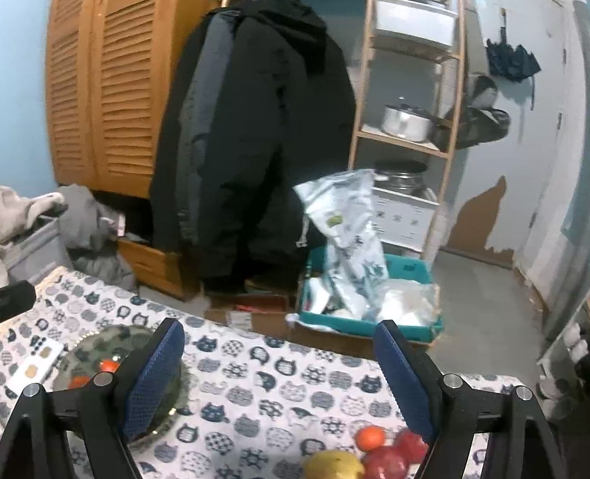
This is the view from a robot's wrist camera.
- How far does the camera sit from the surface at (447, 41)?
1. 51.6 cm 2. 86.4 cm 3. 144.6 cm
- 1
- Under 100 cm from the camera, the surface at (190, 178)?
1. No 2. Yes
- 2
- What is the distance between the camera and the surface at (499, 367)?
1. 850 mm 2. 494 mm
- 1
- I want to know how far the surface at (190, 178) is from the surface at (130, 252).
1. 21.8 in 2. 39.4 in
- 1
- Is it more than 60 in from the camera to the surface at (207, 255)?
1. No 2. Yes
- 1
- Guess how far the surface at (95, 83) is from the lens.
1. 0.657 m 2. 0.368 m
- 1
